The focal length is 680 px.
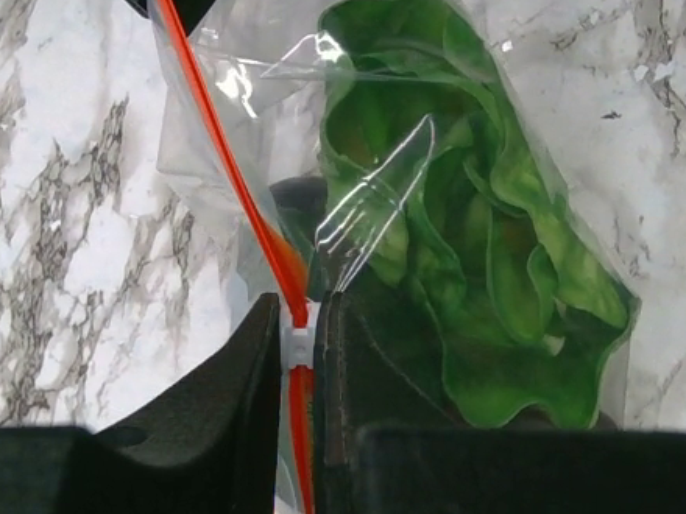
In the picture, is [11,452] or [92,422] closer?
[11,452]

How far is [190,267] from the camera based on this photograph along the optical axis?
0.39 meters

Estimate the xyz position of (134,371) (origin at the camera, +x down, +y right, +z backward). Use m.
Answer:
(0.065, -0.119, -0.388)

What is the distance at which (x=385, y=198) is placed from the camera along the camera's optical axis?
161 millimetres

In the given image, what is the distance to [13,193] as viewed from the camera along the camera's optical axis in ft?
1.43

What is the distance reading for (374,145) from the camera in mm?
163

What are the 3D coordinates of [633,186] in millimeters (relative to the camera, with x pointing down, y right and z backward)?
(-34, 140, -324)

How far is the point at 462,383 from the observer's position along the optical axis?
18.8 cm

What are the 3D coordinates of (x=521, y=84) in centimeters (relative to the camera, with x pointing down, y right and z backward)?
(-9.0, 9.3, -34.7)

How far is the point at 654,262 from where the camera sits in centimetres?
31.6

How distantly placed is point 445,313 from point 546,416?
0.05 metres

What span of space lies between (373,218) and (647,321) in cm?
20.5

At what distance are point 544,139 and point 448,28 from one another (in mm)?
181

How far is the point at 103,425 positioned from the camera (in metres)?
0.39

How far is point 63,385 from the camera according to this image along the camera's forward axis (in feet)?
1.31

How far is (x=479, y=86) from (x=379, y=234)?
0.04 metres

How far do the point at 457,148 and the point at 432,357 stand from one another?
0.184 ft

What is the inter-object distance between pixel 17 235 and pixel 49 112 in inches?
3.26

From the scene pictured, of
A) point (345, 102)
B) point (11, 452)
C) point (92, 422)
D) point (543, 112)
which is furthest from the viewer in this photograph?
point (92, 422)

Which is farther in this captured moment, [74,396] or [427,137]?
[74,396]

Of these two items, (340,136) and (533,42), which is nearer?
(340,136)

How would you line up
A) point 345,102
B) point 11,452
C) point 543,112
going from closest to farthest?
point 11,452, point 345,102, point 543,112

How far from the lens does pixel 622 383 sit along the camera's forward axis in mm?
309
